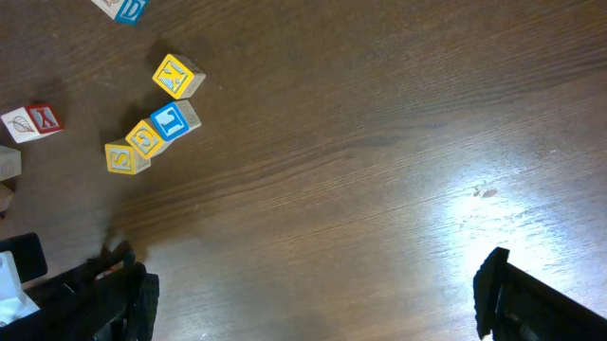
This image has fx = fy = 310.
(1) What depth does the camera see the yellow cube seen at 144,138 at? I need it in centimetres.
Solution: It's about 31 cm away.
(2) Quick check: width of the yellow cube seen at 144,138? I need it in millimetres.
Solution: Just about 34 mm.
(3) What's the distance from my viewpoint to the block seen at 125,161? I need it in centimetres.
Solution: Depth: 32 cm.
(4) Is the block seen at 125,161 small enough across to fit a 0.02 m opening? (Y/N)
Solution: N.
